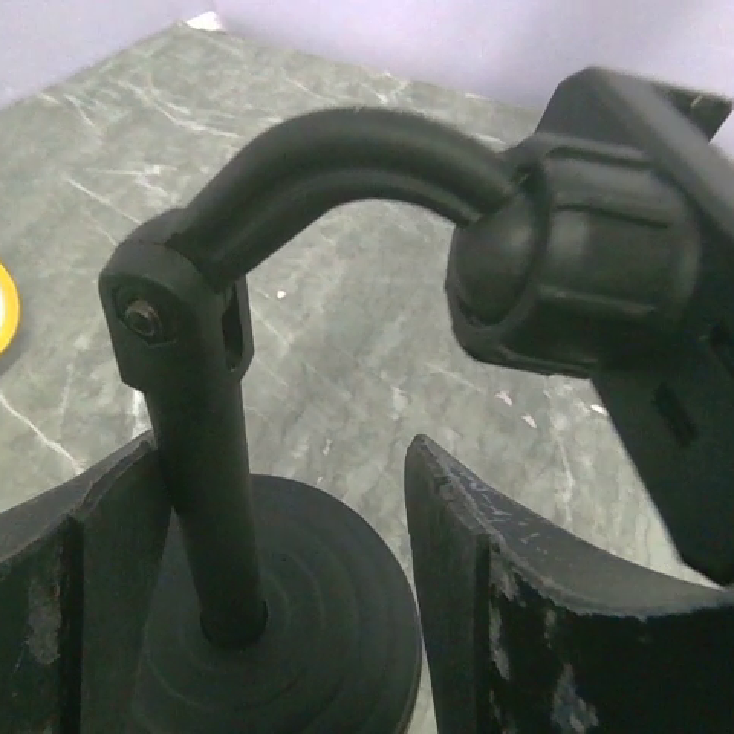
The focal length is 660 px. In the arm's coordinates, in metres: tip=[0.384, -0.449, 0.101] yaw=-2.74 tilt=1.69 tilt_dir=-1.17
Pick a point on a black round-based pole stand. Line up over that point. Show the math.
Black round-based pole stand: pixel (323, 679)
Going straight down, the gripper lands at: (295, 598)
Offset right in the image ≈ 0.009 m
Offset up in the image ≈ -0.023 m
Image right, in the arm's axes = (cos(yaw), sin(yaw)) = (cos(-2.74), sin(-2.74)) = (-0.920, -0.391)
Image up, in the arm's axes = (-sin(yaw), cos(yaw)) = (0.391, -0.920)
Move = offset right * image right + offset up * image up = 0.009 * (-0.920, -0.391) + (-0.023) * (0.391, -0.920) = (-0.017, 0.018) m
New position = tip + move = (0.384, -0.449) + (-0.017, 0.018) = (0.367, -0.431) m
Length of the move = sqrt((-0.017)^2 + 0.018^2) = 0.025 m
Already lined up (within 0.02 m)? 0.025 >= 0.02, so no
